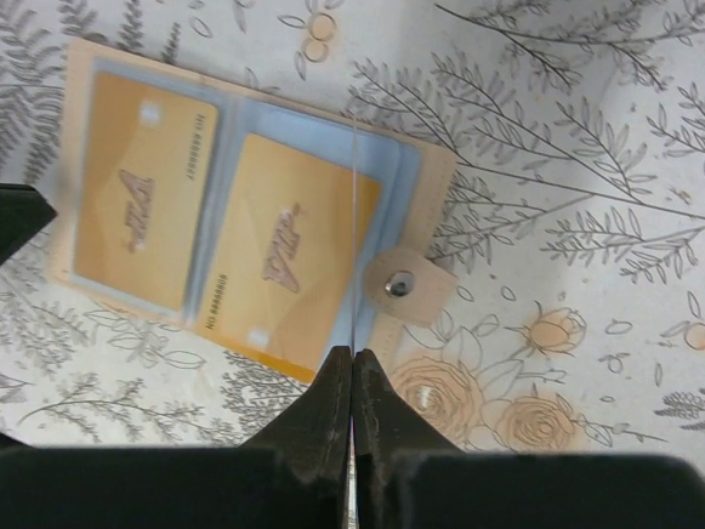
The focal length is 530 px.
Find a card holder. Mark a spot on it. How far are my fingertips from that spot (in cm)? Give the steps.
Where the fingertips would meet: pixel (354, 362), depth ≈ 14.9 cm
Card holder: pixel (246, 205), depth ≈ 19.9 cm
Forward = object depth - fingertip depth = 19.9 - 14.9 = 5.0 cm
Right of the fingertips ≈ -4.1 cm
Down from the fingertips ≈ -5.3 cm
Straight-line distance = sqrt(forward^2 + right^2 + down^2) = sqrt(5.0^2 + (-4.1)^2 + (-5.3)^2) = 8.4 cm
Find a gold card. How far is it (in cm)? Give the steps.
Position in the image: (149, 124)
Opposite edges: (119, 290), (157, 87)
Size in pixels = sqrt((157 - 119)^2 + (290 - 87)^2) = 207 px
True size ≈ 8.7 cm
Depth = focal length * true size / size in pixels = 530 * 8.7 / 207 = 22.3 cm
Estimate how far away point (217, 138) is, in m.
0.20
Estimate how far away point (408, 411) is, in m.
0.10
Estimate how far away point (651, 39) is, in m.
0.16
